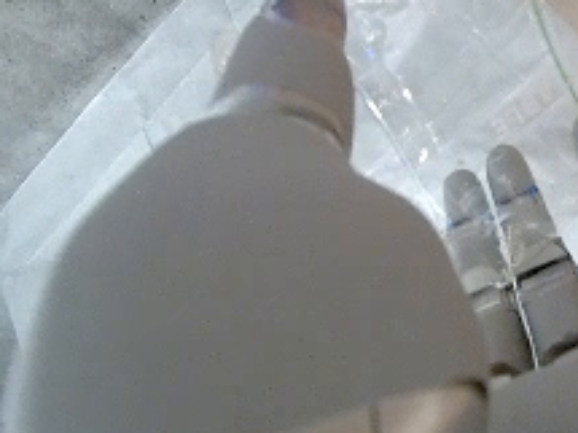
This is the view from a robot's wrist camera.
From the lens, pixel [103, 127] is about 1148 mm away.
The distance from the camera to pixel [133, 154] is 1082 mm.
The depth at pixel [12, 270] is 1203 mm.
In camera coordinates, pixel [186, 57] has a depth of 1059 mm.
